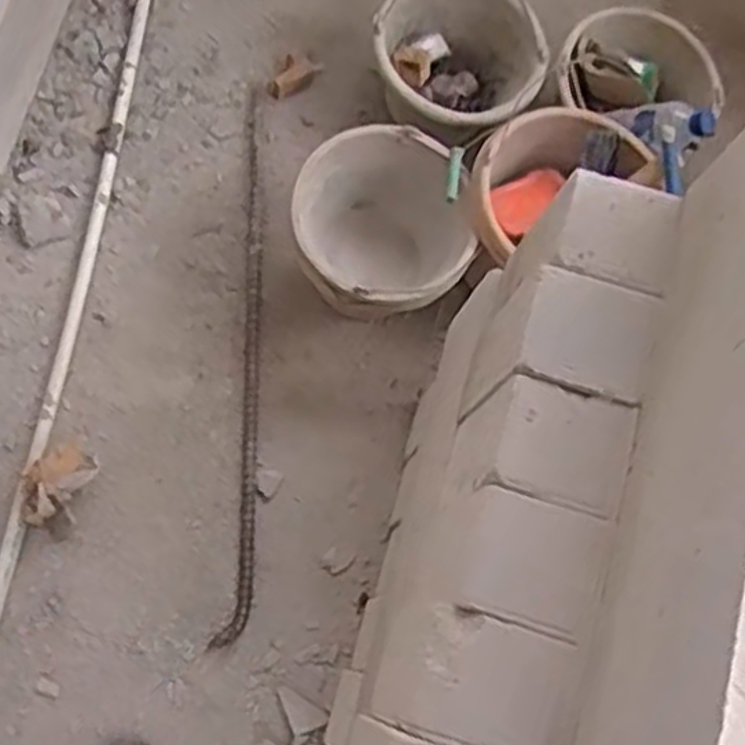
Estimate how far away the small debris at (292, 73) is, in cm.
145.5
